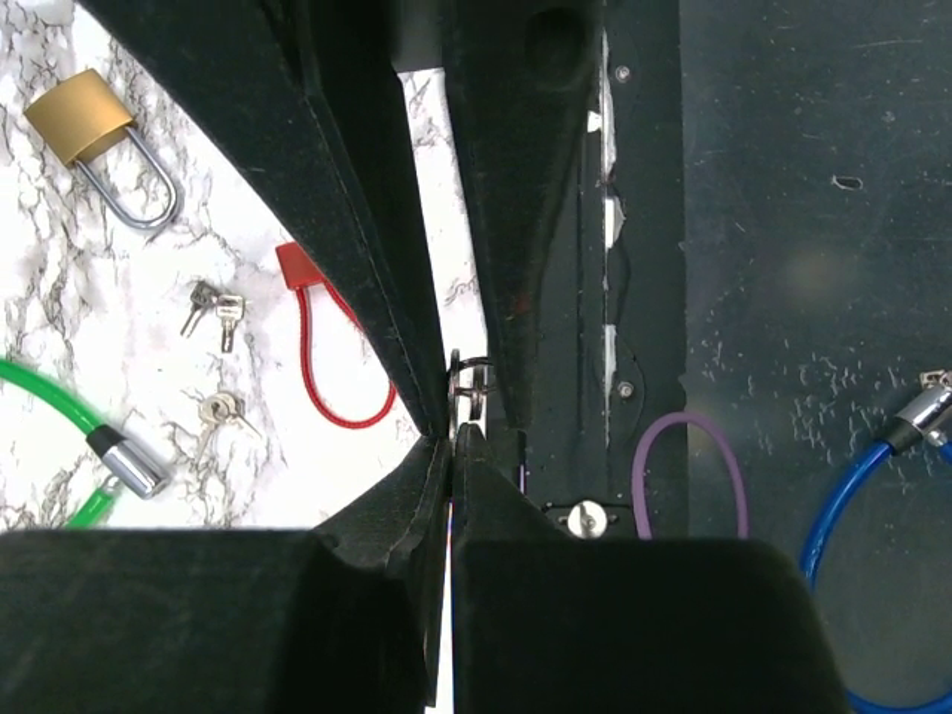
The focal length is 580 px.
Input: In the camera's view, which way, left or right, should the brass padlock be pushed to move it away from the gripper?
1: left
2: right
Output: 1
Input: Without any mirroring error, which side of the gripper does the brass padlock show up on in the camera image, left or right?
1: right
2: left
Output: 2
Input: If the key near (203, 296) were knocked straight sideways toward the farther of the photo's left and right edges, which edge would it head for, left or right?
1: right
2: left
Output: 1
